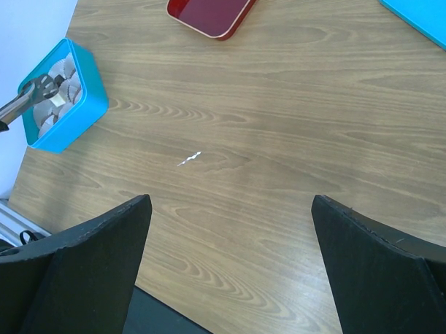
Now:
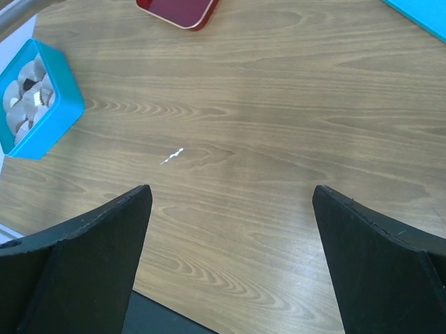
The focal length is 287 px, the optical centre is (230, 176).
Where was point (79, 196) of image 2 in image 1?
[94, 191]
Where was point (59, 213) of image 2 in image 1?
[74, 206]
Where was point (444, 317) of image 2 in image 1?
on the gripper
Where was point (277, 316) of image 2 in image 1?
[282, 325]
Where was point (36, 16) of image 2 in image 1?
[71, 19]
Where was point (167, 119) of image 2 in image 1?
[187, 123]
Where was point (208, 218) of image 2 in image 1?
[220, 222]
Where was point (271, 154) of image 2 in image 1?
[288, 163]
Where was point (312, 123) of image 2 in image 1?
[330, 136]
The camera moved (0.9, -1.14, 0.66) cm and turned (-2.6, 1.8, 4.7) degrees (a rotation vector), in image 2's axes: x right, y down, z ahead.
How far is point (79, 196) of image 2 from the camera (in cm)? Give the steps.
Match in image 1: (94, 191)
Lens distortion: small
Without the rotation = (94, 191) rotated by (2.6, -1.8, -4.7) degrees = (84, 190)
Parallax in y = 190 - 196 = -6 px, too small to triangulate
Depth ~ 54.1 cm
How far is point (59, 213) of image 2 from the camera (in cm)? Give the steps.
Match in image 1: (74, 206)
Lens distortion: small
Without the rotation = (74, 206) rotated by (2.6, -1.8, -4.7) degrees = (65, 207)
Parallax in x = 65 - 59 = 6 px, too small to triangulate
Depth ~ 55.8 cm
